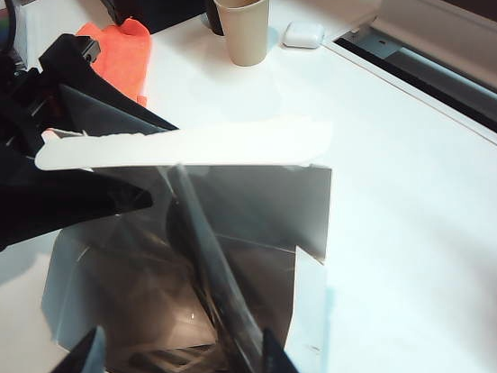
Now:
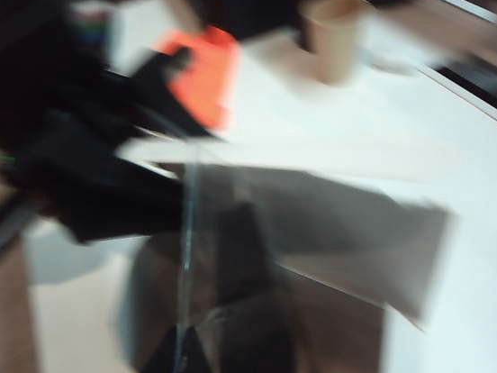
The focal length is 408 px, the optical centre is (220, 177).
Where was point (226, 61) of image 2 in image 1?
[140, 50]
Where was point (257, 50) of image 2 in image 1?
[171, 37]
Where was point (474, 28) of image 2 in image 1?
[369, 1]
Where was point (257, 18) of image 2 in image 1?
[166, 5]
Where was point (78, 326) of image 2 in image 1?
[9, 333]
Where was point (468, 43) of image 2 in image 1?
[364, 16]
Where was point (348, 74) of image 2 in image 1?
[258, 53]
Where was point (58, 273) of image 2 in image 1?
out of view
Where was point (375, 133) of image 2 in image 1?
[287, 108]
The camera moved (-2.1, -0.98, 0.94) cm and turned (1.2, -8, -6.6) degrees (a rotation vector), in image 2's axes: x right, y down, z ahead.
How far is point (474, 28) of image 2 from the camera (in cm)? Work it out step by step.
Match in image 1: (369, 1)
Lens distortion: small
With the camera's turn undone = (369, 1) rotated by (-1.2, 8, 6.6) degrees = (456, 22)
Disparity in x = 456 - 474 = -18 px
Pixels from centre = 456 - 220 = 236 px
Depth = (focal length * move right - pixels from centre * move ahead) / disparity = (408 * (-2.1) - 236 * 0.94) / (-18) = (-856.8 - 221.84) / (-18) = -1078.64 / (-18) = 59.9 cm
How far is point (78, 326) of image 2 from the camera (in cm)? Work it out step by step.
Match in image 1: (9, 333)
Lens distortion: small
With the camera's turn undone = (9, 333) rotated by (-1.2, 8, 6.6) degrees = (60, 312)
Disparity in x = 60 - 78 = -18 px
Pixels from centre = 60 - 220 = -160 px
Depth = (focal length * move right - pixels from centre * move ahead) / disparity = (408 * (-2.1) - (-160) * 0.94) / (-18) = (-856.8 - (-150.4)) / (-18) = -706.4 / (-18) = 39.2 cm
